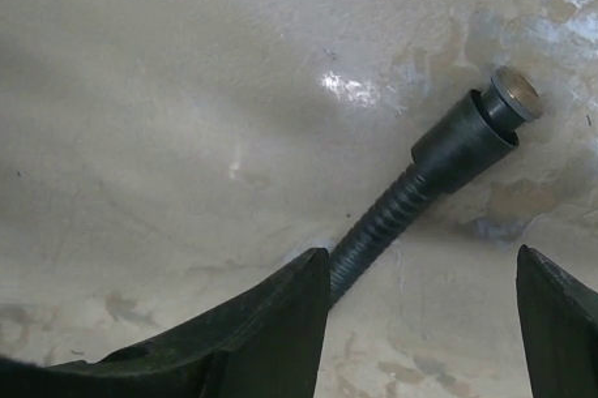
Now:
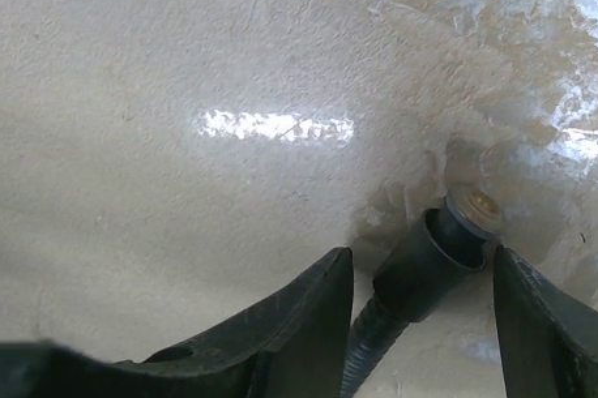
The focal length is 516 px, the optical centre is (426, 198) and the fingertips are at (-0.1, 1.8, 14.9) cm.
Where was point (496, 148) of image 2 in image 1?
[517, 20]
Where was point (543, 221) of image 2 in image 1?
[553, 99]
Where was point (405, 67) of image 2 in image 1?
out of view
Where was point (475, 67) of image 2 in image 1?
out of view
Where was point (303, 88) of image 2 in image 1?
out of view
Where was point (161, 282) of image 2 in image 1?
[189, 131]
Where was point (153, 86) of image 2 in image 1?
out of view
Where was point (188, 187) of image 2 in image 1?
[225, 36]
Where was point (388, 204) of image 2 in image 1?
[410, 69]
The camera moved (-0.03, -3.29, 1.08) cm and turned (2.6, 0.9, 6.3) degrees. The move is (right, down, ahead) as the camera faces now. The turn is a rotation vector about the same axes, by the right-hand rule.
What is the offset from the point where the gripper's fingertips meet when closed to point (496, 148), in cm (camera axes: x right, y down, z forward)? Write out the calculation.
In image 1: (517, 20)
Lens distortion: small
Corrected for the turn = (517, 20) rotated by (-2.6, -0.9, -6.3) degrees = (489, 38)
Parallax in y = 38 - 148 = -110 px
Pixels from centre = 38 - 198 = -160 px
Depth = (focal length × move down - pixels from centre × move ahead) / parallax = (516 × (-3.29) - (-160) × 1.08) / (-110) = (-1697.64 - (-172.8)) / (-110) = -1524.84 / (-110) = 13.9 cm
Right of the camera = (x - centre x) × depth / focal length = (496 - 426) × 13.9 / 516 = 1.9 cm
Down from the camera = (y - centre y) × depth / focal length = (148 - 198) × 13.9 / 516 = -1.3 cm
From the fingertips = (right, down, depth) - fingertips = (1.9, -1.3, 13.9) - (-0.1, 1.8, 14.9) = (2.0, -3.1, -1.0) cm
Between the fingers? no
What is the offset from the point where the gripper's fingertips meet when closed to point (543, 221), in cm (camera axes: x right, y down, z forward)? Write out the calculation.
In image 1: (553, 99)
Lens distortion: small
Corrected for the turn = (553, 99) rotated by (-2.6, -0.9, -6.3) degrees = (533, 111)
Parallax in y = 111 - 221 = -110 px
Pixels from centre = 111 - 198 = -87 px
Depth = (focal length × move down - pixels from centre × move ahead) / parallax = (516 × (-3.29) - (-87) × 1.08) / (-110) = (-1697.64 - (-93.96)) / (-110) = -1603.68 / (-110) = 14.6 cm
Right of the camera = (x - centre x) × depth / focal length = (543 - 426) × 14.6 / 516 = 3.3 cm
Down from the camera = (y - centre y) × depth / focal length = (221 - 198) × 14.6 / 516 = 0.7 cm
From the fingertips = (right, down, depth) - fingertips = (3.3, 0.7, 14.6) - (-0.1, 1.8, 14.9) = (3.4, -1.1, -0.3) cm
Between the fingers? maybe
